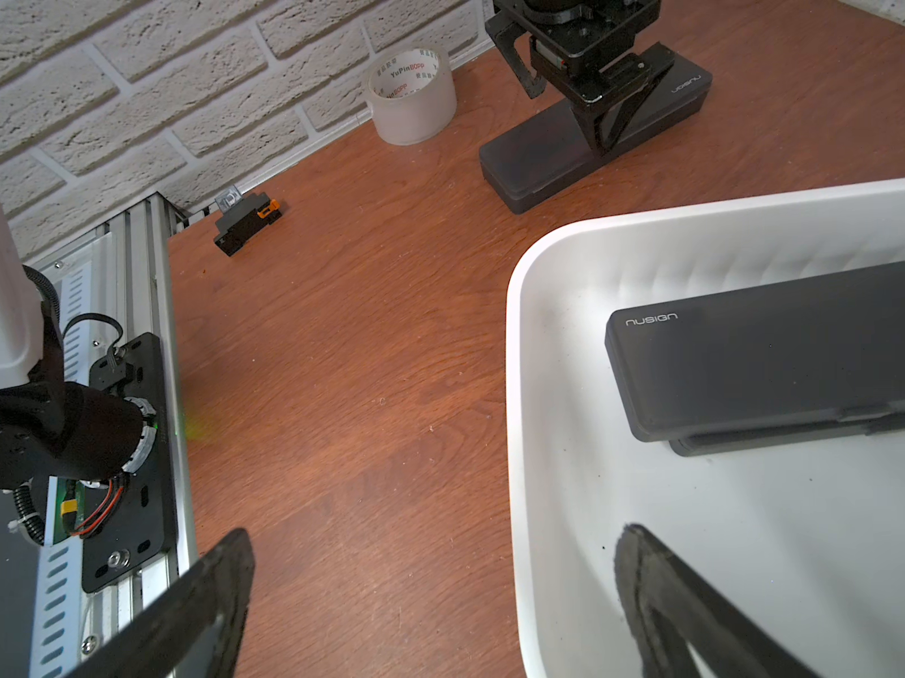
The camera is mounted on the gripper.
In which lateral direction, left or right, does the white storage box at (513, 328) sit relative to the gripper?
Right.

how much further does the gripper need to advance to be level with the white storage box at (513, 328)
In centimetres, please.
13.2 centimeters.

